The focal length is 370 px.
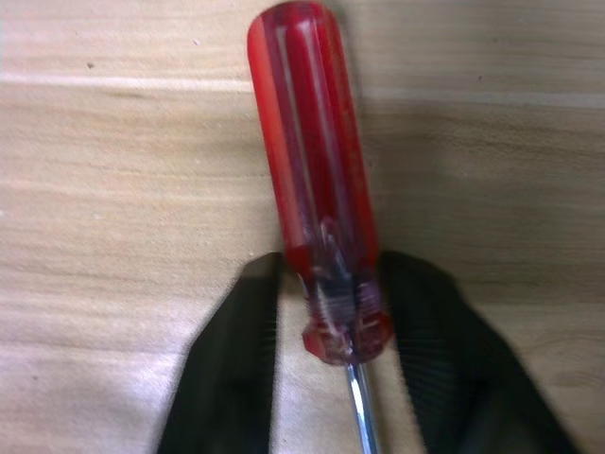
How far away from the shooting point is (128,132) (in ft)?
0.359

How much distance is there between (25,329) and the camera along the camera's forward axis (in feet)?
0.380

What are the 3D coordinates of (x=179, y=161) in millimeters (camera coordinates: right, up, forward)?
(-36, 20, 109)

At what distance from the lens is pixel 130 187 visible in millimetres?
111

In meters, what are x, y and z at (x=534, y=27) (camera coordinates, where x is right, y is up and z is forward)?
(0.063, 0.055, 0.100)

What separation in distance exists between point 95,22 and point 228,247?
7.5 centimetres

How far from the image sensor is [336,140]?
83 mm

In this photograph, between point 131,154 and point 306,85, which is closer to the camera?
point 306,85

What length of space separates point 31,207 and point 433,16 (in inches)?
5.16

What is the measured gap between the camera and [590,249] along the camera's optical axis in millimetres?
107

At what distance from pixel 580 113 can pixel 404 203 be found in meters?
0.056

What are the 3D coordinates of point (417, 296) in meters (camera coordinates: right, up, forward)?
(0.023, -0.014, 0.075)

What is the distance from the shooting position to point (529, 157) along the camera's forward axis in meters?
0.105

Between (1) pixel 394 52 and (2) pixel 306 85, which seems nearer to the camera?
(2) pixel 306 85

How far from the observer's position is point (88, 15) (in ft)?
0.346

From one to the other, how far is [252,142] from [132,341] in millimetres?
71

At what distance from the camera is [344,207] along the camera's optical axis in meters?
0.086

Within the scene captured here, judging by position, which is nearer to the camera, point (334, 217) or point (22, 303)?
point (334, 217)

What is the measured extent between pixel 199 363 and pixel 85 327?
70 millimetres

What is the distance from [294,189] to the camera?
8.7 centimetres
